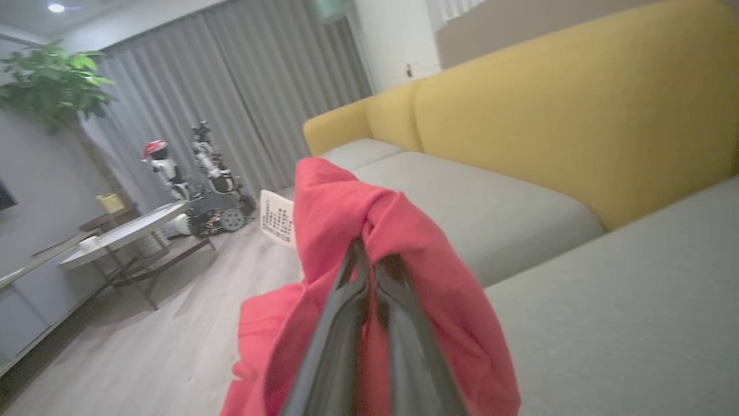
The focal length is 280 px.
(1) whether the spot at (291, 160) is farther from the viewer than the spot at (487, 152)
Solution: yes
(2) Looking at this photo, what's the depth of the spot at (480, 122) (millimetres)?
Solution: 942
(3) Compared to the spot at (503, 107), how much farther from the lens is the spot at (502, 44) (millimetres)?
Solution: 321
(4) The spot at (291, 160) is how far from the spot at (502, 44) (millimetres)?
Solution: 2701
